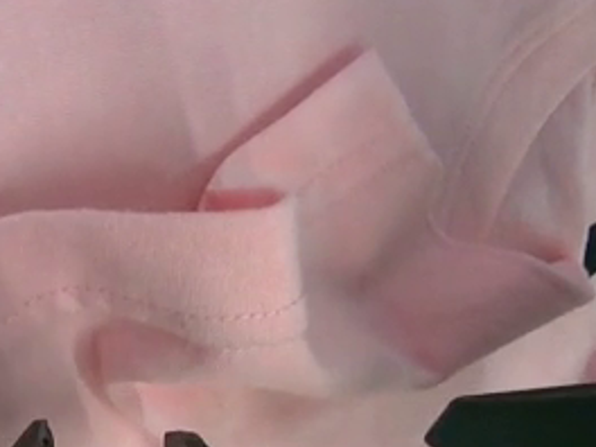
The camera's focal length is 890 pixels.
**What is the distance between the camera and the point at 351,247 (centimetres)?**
19.6 centimetres.

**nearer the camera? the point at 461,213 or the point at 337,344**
The point at 337,344.

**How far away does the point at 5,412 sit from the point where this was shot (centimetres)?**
14.2 centimetres.

